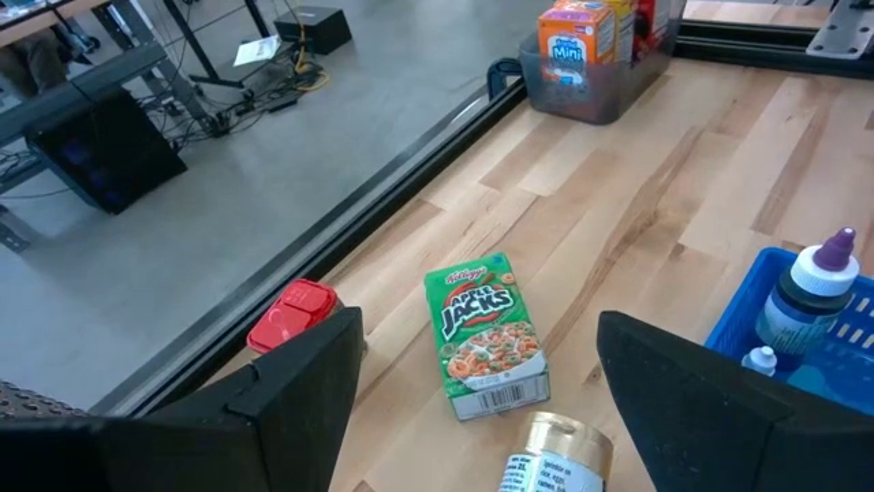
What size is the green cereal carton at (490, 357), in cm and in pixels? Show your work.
Actual size ≈ 12.5 cm
Opposite edges: (466, 262), (504, 409)
Size in the image = √((504 - 466)² + (409 - 262)²) = 152 px
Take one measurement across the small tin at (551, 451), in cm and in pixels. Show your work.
Actual size ≈ 5.8 cm
Opposite edges: (518, 451), (612, 451)
Size in the image = 612 - 518 = 94 px
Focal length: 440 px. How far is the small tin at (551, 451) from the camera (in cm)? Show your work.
Distance from the camera = focal length · actual size / size in the image = 440 · 5.8 / 94 = 27.1 cm
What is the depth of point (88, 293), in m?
2.133
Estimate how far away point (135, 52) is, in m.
2.513
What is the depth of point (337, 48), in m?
3.522
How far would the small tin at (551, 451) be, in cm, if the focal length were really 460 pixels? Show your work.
Distance from the camera = focal length · actual size / size in the image = 460 · 5.8 / 94 = 28.4 cm
